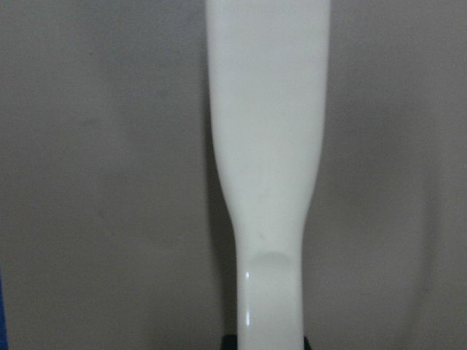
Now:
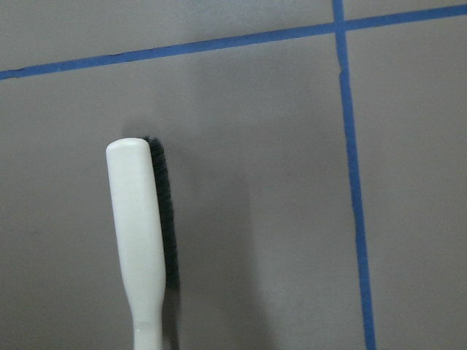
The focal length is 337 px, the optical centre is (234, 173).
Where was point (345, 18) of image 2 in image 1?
out of view
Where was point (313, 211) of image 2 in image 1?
out of view
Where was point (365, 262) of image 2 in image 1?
out of view
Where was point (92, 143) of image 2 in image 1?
out of view
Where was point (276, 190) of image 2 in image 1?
out of view
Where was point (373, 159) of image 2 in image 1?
out of view
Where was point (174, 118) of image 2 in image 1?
out of view
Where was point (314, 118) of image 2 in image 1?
out of view
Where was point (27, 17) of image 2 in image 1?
out of view
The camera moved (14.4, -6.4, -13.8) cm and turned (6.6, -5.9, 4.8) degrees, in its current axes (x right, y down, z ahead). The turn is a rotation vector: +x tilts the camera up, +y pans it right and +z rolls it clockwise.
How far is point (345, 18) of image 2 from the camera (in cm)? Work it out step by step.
In image 1: out of view, so can't triangulate
Depth ≈ 32.9 cm
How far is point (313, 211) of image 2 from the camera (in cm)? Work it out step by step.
In image 1: out of view, so can't triangulate
Depth ≈ 33.4 cm
